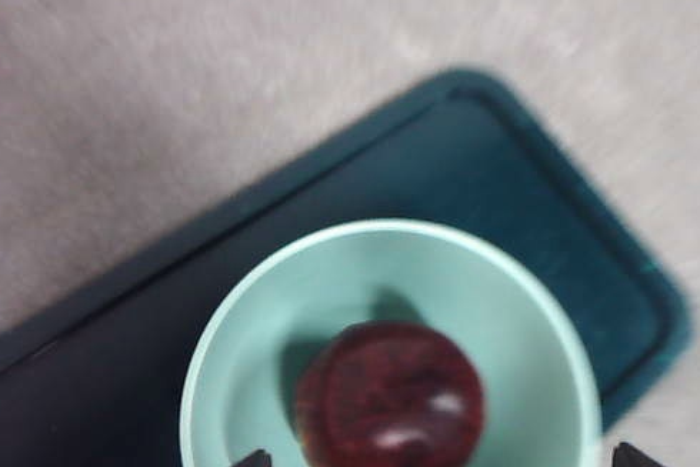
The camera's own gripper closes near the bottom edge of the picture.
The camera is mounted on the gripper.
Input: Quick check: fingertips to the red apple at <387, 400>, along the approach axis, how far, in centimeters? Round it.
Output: In the pointing direction, the distance still to close between the jaws and the red apple at <387, 400> is 6 centimeters.
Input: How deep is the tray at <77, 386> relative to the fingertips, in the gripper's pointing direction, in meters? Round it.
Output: Along the gripper's pointing direction, the tray at <77, 386> lies ahead of the fingertips by 0.10 meters.
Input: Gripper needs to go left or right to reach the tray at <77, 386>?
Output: From the hand's current position, the tray at <77, 386> is to the left.
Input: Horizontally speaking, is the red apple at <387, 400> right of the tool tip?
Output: no
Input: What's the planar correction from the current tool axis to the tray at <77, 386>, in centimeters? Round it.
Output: The sideways and vertical offset from the gripper's axis to the tray at <77, 386> is 13 centimeters to the left and 3 centimeters down.
